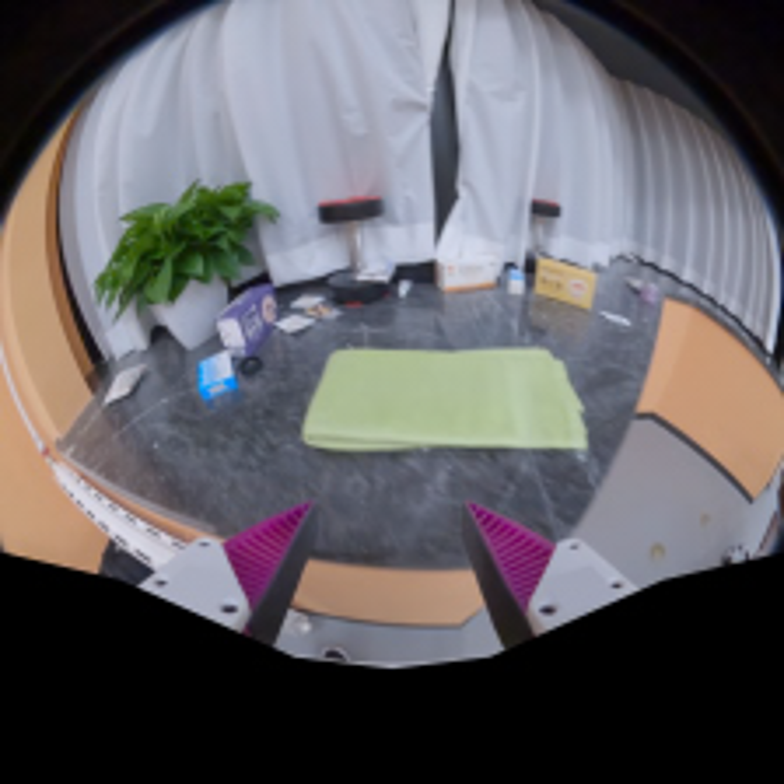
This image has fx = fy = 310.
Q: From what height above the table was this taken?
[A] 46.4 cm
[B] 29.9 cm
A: [B] 29.9 cm
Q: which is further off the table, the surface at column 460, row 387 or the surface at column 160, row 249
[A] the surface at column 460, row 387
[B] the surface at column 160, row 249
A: [B] the surface at column 160, row 249
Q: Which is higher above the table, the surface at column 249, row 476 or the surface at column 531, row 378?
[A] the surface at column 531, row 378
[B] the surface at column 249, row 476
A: [A] the surface at column 531, row 378
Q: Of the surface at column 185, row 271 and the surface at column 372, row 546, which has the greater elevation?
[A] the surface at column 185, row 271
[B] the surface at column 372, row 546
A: [A] the surface at column 185, row 271
